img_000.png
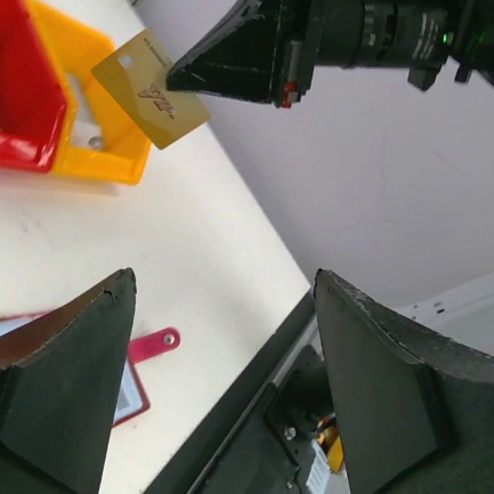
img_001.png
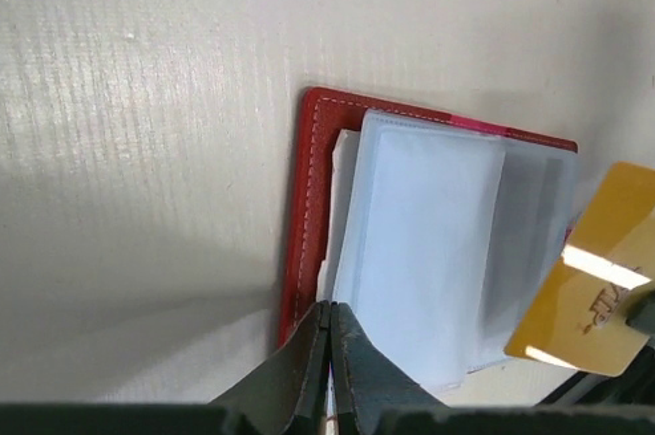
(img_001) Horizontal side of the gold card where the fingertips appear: left
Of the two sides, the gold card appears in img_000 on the left.
